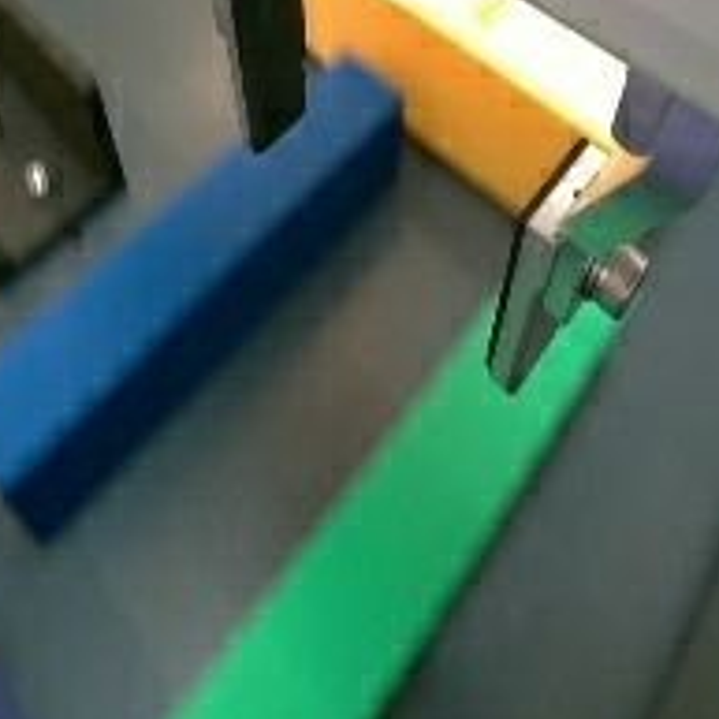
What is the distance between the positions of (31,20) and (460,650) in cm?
26.9

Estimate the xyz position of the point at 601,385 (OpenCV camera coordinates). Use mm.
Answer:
(101, 8, 243)

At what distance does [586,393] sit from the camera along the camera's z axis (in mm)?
241

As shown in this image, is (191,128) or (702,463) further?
(191,128)

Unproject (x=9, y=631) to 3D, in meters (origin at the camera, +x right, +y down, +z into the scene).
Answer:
(-0.118, 0.069, 0.194)

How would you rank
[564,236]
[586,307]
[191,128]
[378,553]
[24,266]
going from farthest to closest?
1. [191,128]
2. [24,266]
3. [586,307]
4. [378,553]
5. [564,236]

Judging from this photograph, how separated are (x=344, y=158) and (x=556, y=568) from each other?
0.146m

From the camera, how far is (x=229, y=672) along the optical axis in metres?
0.158

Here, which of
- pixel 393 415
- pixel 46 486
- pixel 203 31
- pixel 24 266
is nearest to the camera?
pixel 46 486

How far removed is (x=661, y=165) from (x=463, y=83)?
0.178 metres

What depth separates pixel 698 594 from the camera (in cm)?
20.7

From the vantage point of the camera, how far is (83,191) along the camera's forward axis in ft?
0.891

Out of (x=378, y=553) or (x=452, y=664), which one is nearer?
(x=378, y=553)

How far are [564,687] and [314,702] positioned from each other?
89 millimetres

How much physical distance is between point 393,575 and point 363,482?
0.024m

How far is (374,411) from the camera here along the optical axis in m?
0.234

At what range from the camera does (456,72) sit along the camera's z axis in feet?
0.854

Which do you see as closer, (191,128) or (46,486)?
(46,486)

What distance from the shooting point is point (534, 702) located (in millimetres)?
191

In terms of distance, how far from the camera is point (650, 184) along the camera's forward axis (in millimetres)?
99

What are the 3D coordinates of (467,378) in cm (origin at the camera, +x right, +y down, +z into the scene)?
(3.7, 0.5, 19.9)

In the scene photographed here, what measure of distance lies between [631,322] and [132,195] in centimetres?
23.7

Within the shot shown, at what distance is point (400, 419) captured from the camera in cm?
23.3
